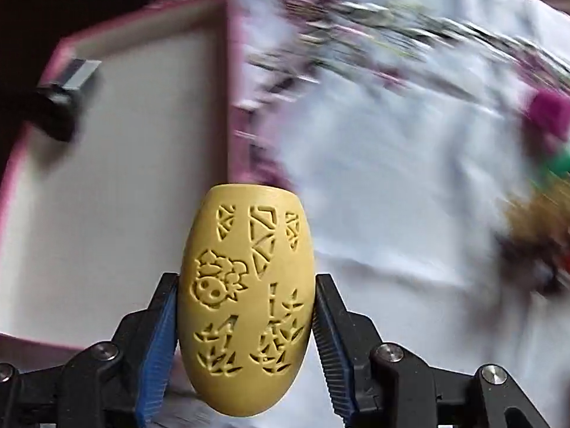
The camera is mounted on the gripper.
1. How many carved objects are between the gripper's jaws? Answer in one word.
One
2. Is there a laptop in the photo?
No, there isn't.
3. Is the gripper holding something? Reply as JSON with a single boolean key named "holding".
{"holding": true}
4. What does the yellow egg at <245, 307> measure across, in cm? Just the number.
4
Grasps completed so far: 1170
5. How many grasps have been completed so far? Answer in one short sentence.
1170 grasps have been completed so far.
